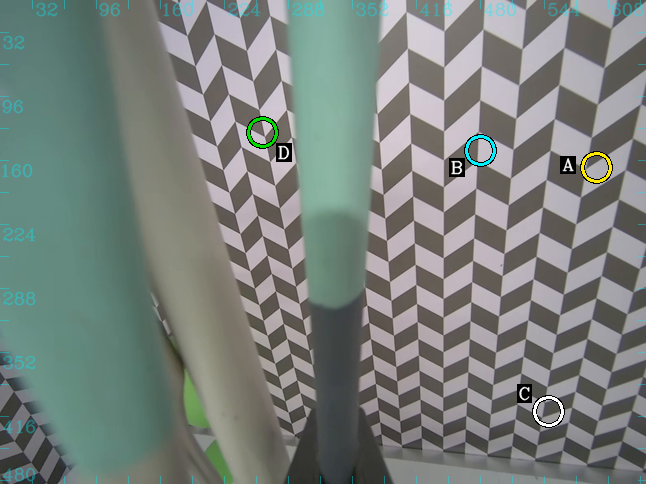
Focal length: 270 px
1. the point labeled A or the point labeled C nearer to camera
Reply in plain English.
Looking at the point labeled A and the point labeled C, the camera sits closer to the point labeled A.
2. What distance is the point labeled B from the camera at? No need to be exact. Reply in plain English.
In camera coordinates, the point labeled B has a depth of 23cm.
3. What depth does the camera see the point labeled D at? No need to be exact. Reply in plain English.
The distance between the lens and the point labeled D is 26cm.
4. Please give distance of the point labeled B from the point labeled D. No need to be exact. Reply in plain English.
The point labeled B and the point labeled D sit about 19cm from each other.
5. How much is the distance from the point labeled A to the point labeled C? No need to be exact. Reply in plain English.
The distance of the point labeled A from the point labeled C is about 24cm.
